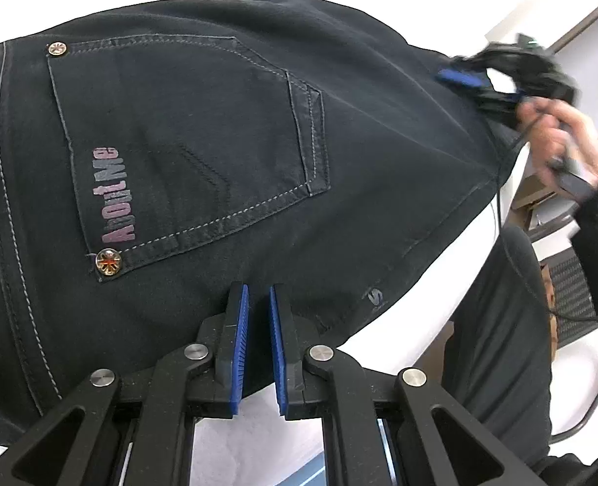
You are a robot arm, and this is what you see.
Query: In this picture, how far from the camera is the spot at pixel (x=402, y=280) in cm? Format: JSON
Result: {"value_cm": 15.8}
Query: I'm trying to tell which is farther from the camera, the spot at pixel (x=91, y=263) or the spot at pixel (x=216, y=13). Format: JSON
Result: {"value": "spot at pixel (x=216, y=13)"}
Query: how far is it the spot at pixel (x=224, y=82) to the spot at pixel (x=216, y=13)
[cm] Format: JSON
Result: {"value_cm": 5.6}
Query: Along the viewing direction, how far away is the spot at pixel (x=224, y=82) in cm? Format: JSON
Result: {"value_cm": 13.0}
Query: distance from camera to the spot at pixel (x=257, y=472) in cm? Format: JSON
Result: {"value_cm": 10.6}
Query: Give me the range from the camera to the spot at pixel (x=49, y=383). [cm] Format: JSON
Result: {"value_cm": 6.7}
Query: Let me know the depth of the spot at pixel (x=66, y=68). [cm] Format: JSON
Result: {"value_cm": 8.5}
